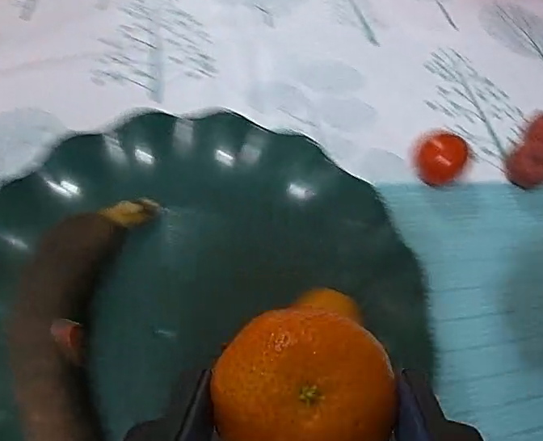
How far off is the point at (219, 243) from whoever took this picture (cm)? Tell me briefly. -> 25.3 centimeters, roughly.
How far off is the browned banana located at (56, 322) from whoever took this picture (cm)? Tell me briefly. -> 19.6 centimeters, roughly.
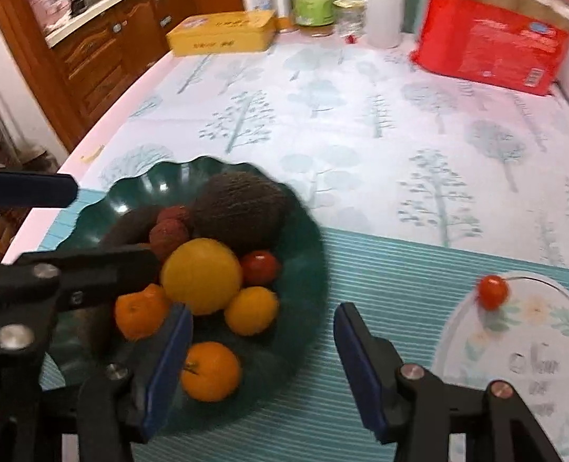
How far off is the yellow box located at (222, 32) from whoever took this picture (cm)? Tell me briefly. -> 46.0 centimeters, roughly.
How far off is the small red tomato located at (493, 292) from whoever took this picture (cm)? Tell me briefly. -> 20.7 centimeters, roughly.
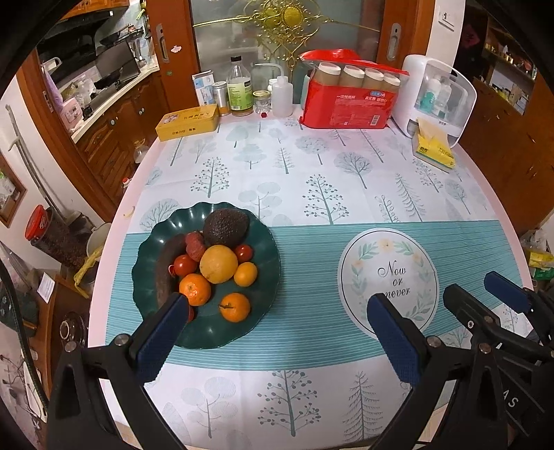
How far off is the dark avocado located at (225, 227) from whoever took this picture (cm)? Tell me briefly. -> 30.0 centimeters, roughly.
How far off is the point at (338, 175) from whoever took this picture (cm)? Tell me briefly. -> 43.2 centimeters, roughly.
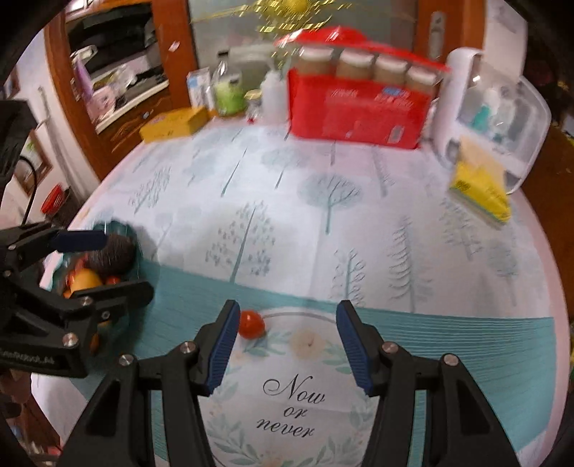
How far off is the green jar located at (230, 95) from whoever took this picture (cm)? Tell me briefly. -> 42.8 centimeters, roughly.
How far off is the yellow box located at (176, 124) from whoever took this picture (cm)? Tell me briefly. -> 43.2 centimeters, roughly.
